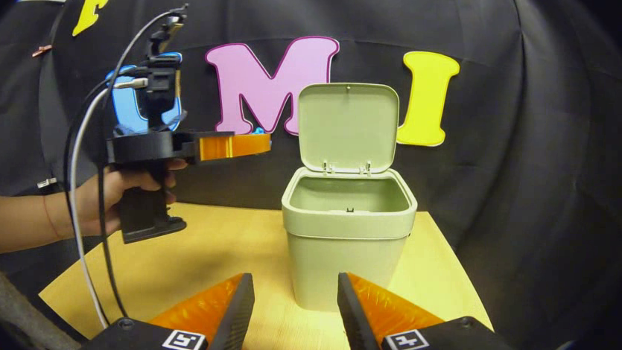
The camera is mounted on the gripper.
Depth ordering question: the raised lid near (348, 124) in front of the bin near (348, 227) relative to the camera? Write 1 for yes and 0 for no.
0
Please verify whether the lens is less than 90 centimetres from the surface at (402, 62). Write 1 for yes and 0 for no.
1
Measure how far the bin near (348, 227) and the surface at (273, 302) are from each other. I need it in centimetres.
28.0 centimetres
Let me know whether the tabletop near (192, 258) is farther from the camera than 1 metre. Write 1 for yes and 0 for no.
0
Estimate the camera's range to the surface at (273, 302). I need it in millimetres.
431 millimetres
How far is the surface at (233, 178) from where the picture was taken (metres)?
0.752 metres
